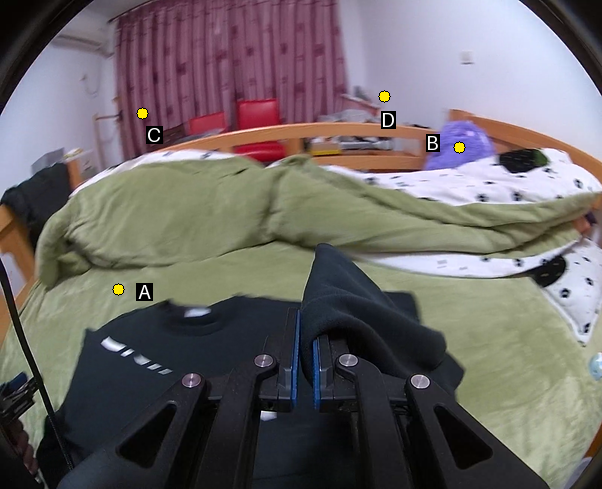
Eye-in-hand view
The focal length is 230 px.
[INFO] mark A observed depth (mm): 443
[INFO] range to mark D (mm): 1616
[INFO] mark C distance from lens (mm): 1554
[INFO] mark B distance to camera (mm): 763
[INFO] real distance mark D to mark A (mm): 2234
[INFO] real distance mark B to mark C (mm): 2600
